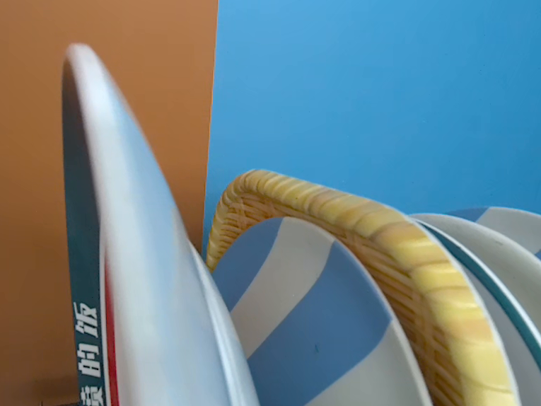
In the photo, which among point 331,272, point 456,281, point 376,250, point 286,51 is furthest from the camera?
point 286,51

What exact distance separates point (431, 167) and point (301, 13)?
0.15 metres

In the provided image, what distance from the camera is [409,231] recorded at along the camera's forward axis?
0.13 metres

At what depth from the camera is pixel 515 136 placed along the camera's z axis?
381mm

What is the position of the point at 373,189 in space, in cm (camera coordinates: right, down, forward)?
(7.6, -0.8, 36.8)

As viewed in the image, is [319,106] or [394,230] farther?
[319,106]

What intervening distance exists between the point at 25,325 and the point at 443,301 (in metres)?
0.32

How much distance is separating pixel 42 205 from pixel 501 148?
33.8cm

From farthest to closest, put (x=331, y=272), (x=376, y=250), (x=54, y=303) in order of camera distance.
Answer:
(x=54, y=303) > (x=331, y=272) > (x=376, y=250)

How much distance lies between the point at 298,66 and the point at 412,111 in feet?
0.30

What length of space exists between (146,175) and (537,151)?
379mm

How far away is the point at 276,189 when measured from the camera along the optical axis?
19.5cm

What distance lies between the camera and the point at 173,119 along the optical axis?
312 mm

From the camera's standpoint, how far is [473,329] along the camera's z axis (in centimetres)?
11.2

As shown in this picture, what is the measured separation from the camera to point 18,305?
0.33 m

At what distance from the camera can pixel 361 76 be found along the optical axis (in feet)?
1.09

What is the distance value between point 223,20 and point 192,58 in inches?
1.10

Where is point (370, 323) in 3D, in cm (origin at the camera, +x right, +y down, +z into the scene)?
(3.0, 3.5, 14.4)

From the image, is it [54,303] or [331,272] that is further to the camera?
[54,303]

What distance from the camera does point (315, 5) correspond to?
1.012 ft

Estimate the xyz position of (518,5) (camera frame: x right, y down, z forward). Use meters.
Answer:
(0.164, -0.121, 0.341)

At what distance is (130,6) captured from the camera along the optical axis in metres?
0.28
